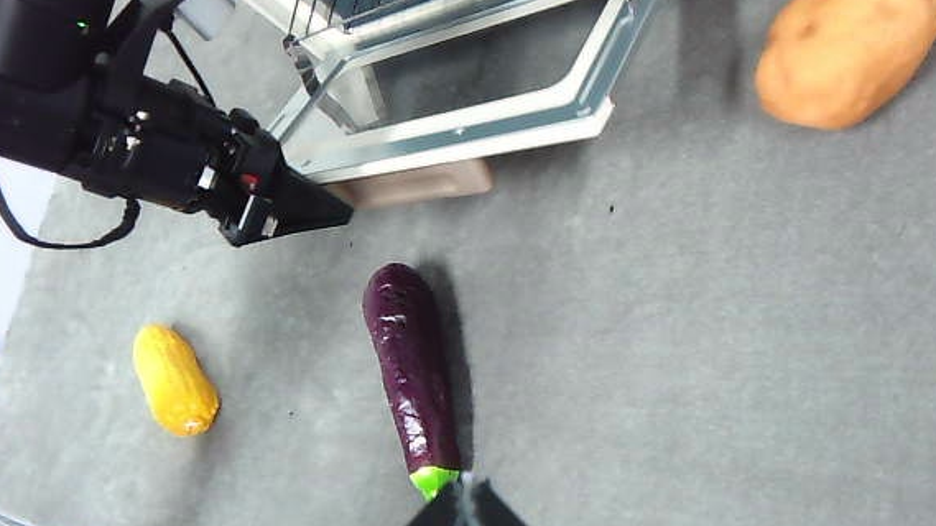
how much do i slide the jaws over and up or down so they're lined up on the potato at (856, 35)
Right 16.9 centimetres and up 8.5 centimetres.
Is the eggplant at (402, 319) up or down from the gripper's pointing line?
Down.
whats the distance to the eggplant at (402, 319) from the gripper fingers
33.5 centimetres.
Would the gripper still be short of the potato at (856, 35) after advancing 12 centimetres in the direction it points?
Yes.
